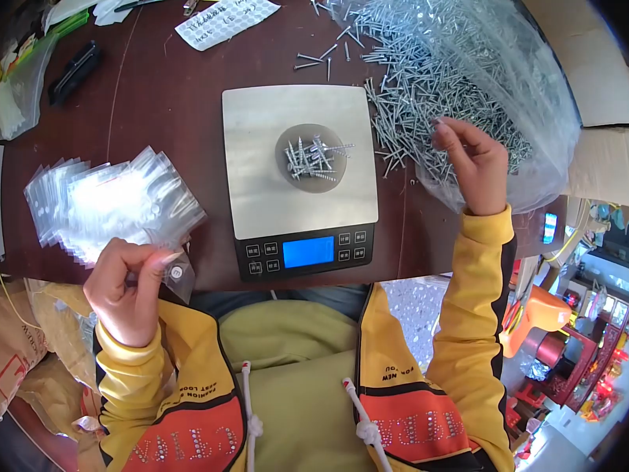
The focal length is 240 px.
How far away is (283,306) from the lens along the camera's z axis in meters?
0.305

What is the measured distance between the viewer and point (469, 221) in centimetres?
23.0

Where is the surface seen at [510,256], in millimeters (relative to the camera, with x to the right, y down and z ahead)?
(228, 23, 210)

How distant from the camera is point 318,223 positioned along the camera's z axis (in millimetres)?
263

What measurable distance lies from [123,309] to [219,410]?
123mm

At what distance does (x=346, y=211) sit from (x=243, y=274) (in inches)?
5.46

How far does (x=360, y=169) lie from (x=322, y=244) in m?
0.096

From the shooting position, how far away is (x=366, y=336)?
274 mm

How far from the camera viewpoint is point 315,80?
25.8 cm

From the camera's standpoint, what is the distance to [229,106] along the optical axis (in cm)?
21.1

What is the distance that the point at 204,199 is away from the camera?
10.11 inches

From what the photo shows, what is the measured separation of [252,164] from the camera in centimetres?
23.0

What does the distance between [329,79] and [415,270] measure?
0.974 ft

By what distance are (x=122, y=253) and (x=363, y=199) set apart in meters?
0.238

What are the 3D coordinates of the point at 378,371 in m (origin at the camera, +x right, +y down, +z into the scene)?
(0.069, 0.143, 0.222)

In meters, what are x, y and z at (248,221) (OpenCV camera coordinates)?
(-0.068, -0.015, 0.244)

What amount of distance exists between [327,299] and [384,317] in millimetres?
93

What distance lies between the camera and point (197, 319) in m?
0.299
